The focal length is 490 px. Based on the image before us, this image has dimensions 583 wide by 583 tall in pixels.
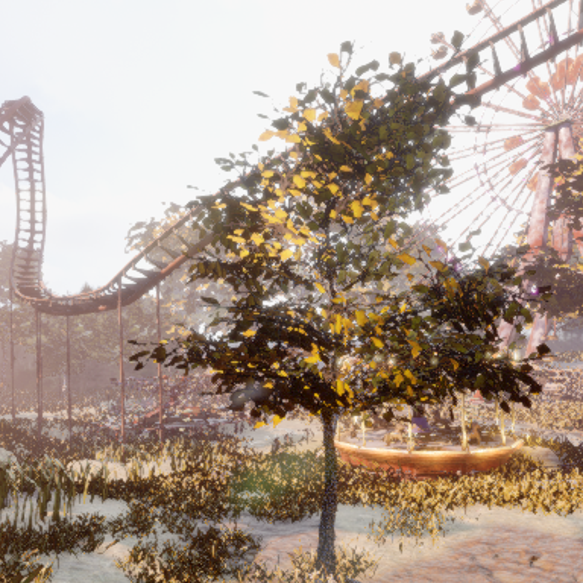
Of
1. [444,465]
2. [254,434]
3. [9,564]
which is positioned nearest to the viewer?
[9,564]

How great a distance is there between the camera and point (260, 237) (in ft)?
24.2

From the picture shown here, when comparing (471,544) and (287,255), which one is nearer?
(287,255)

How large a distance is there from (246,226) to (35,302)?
89.2 feet

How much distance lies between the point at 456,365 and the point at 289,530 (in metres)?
6.50

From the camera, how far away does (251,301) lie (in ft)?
28.7

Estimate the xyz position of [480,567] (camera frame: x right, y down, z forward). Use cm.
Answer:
(322, 480, 839)

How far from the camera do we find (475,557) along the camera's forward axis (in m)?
8.79

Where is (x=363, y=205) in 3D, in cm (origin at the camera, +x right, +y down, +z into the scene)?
(96, -117, 730)

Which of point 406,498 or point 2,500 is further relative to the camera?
point 406,498

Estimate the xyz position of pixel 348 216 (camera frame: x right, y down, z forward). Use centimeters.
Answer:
(70, -96, 682)

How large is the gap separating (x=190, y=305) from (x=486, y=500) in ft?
189

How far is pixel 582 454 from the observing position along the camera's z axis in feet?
67.8

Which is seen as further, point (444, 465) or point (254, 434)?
point (254, 434)

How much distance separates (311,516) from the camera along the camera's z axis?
1103 centimetres

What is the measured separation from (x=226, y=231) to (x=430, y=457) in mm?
14019

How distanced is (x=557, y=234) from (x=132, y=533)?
189 ft

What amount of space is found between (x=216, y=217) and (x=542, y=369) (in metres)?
52.1

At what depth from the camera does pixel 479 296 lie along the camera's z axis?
5.77 meters

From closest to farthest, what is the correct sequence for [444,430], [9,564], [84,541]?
[9,564] < [84,541] < [444,430]

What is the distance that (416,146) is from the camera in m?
6.97

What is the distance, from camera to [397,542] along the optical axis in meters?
9.48

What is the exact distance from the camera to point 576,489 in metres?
12.8
